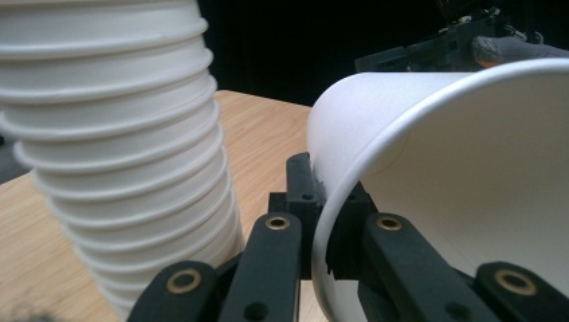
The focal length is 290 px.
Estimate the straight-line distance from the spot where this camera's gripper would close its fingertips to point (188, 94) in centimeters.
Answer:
6.2

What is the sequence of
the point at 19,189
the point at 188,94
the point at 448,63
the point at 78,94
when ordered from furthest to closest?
the point at 19,189 → the point at 448,63 → the point at 188,94 → the point at 78,94

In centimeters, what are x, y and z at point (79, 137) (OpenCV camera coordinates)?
(-7.3, -0.8, 10.2)

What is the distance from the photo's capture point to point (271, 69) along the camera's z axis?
143.3cm

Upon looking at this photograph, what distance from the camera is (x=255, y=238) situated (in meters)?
0.07

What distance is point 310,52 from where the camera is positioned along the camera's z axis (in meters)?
1.28

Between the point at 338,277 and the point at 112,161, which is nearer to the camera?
the point at 338,277

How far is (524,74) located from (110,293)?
0.632 feet

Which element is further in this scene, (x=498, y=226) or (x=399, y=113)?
(x=498, y=226)

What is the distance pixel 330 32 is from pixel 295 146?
3.016 feet

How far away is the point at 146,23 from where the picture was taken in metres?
0.10

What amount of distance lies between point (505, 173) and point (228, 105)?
52.9 cm

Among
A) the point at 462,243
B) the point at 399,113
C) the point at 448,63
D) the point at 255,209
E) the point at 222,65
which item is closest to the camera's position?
the point at 399,113

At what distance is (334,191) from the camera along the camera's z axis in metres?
0.07

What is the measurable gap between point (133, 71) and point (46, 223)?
1.064ft

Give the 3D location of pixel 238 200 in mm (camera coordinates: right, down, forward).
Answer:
(-56, 47, 346)

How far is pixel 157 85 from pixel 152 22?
0.072ft

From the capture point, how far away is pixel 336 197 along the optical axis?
7.4cm

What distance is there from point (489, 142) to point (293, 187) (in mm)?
100

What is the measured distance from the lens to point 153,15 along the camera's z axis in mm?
103

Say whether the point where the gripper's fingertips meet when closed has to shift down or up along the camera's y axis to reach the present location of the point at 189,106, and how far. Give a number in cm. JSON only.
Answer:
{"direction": "up", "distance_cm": 3.0}

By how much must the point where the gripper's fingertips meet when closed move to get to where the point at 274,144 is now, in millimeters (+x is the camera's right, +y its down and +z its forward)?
(-26, -34, 343)

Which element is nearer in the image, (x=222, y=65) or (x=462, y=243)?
(x=462, y=243)

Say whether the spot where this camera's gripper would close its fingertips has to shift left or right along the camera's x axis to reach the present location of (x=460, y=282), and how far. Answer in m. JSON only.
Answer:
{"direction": "right", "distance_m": 0.023}

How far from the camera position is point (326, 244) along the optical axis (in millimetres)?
78

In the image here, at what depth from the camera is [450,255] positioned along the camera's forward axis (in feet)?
0.49

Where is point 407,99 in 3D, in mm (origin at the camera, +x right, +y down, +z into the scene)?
(31, -16, 74)
